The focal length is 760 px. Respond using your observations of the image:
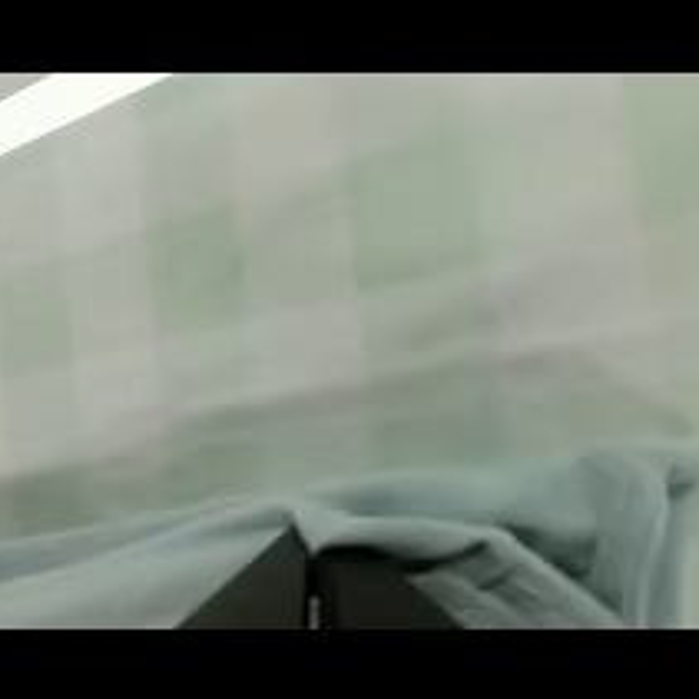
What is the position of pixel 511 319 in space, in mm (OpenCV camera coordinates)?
(43, -8, 206)

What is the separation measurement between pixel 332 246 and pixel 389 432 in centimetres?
5.7

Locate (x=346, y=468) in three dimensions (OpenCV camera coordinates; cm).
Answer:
(-0.1, 3.5, 22.4)

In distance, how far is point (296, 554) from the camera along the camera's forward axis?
6.47 inches

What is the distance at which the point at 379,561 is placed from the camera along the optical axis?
0.163 metres

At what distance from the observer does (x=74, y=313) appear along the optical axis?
10.42 inches

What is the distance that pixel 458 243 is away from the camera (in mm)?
213

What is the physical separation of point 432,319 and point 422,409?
1.00 inches

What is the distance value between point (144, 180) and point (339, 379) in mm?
101

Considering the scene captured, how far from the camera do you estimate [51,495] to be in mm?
269

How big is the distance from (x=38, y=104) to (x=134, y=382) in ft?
0.366

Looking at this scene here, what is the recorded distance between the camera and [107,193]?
262 millimetres

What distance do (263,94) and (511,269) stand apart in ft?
0.320

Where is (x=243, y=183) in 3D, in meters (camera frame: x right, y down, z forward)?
(-0.033, -0.052, 0.241)

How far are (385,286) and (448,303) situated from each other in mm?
18

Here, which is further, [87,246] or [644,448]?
[87,246]

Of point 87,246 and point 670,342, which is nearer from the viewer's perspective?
point 670,342

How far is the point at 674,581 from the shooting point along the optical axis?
0.608 feet

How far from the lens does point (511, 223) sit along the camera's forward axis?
20.8 centimetres

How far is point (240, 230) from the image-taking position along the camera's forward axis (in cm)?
23.7
